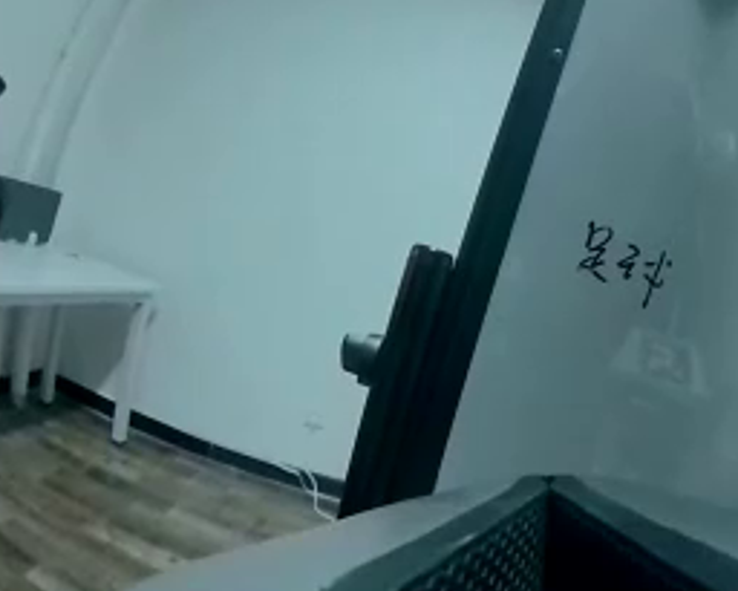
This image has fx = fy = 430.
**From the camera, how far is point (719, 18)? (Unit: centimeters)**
Measured from the camera, point (719, 18) is 16.2 centimetres away.

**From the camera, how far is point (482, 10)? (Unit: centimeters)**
Measured from the camera, point (482, 10) is 177.9 centimetres away.

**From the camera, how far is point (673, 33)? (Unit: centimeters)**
Measured from the camera, point (673, 33) is 16.9 centimetres away.

